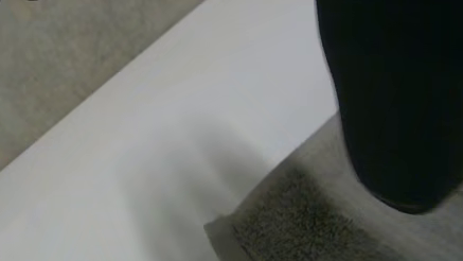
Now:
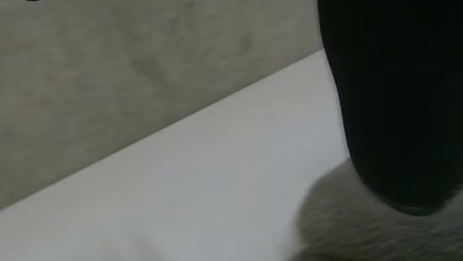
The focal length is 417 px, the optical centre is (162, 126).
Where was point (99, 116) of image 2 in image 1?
out of view
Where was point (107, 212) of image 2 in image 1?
[249, 39]
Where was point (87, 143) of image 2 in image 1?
out of view
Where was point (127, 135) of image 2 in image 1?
out of view
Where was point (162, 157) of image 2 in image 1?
out of view
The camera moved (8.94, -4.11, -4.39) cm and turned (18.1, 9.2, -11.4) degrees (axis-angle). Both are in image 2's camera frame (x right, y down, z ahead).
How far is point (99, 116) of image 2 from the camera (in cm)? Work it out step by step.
Same point in image 1: out of view, so can't triangulate
Depth by eye ≈ 65.4 cm
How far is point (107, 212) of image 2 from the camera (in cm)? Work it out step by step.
Same point in image 1: (249, 39)
Lens distortion: small
Without the rotation = (249, 39) rotated by (-18.1, -9.2, 11.4) degrees = (182, 184)
Parallax in x = 182 − 107 = 75 px
Pixels from centre = 182 − 162 = 20 px
Depth = (focal length × move right − pixels from centre × move ahead) / parallax = (417 × 8.94 − 20 × (-4.39)) / 75 = (3727.98 − (-87.8)) / 75 = 3815.78 / 75 = 50.9 cm
